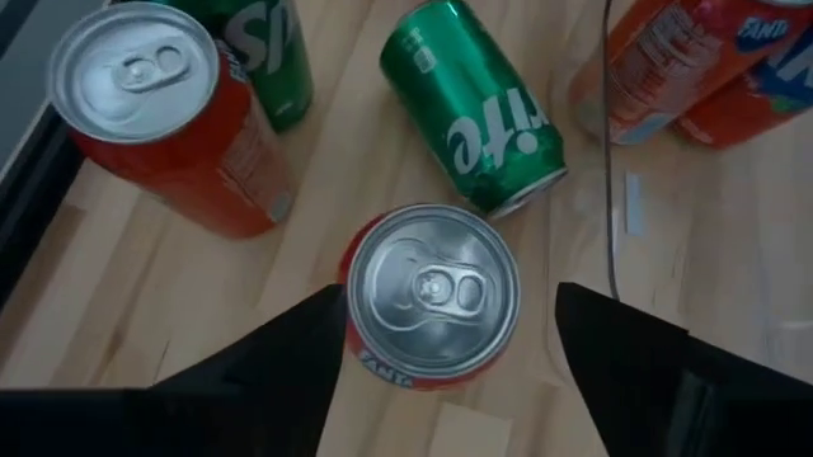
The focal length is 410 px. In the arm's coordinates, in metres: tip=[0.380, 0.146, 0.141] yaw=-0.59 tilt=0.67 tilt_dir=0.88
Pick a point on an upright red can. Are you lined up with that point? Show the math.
Upright red can: at (430, 298)
Spot straight below the gripper: (438, 311)
Gap right in the picture ≈ -0.003 m
Gap up in the picture ≈ 0.004 m
Picture right, in the arm's axes = (cos(yaw), sin(yaw)) = (cos(-0.59), sin(-0.59)) = (0.831, -0.556)
Picture up, in the arm's axes = (-sin(yaw), cos(yaw)) = (0.556, 0.831)
Move = gap right × picture right + gap up × picture up = -0.003 × (0.831, -0.556) + 0.004 × (0.556, 0.831) = (0.000, 0.005) m
New position = tip + move = (0.380, 0.146) + (0.000, 0.005) = (0.380, 0.151) m
Distance to move = √(0.000² + 0.005²) = 0.005 m
Lined up (within 0.02 m)? 0.005 < 0.02, so yes
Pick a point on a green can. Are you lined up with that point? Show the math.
Green can: at (477, 108)
Spot straight below the gripper: (438, 311)
Gap right in the picture ≈ 0.029 m
Gap up in the picture ≈ 0.111 m
Picture right, in the arm's axes = (cos(yaw), sin(yaw)) = (cos(-0.59), sin(-0.59)) = (0.831, -0.556)
Picture up, in the arm's axes = (-sin(yaw), cos(yaw)) = (0.556, 0.831)
Move = gap right × picture right + gap up × picture up = 0.029 × (0.831, -0.556) + 0.111 × (0.556, 0.831) = (0.086, 0.076) m
New position = tip + move = (0.380, 0.146) + (0.086, 0.076) = (0.466, 0.222) m
Distance to move = √(0.086² + 0.076²) = 0.115 m
Lined up (within 0.02 m)? 0.115 ≥ 0.02, so no
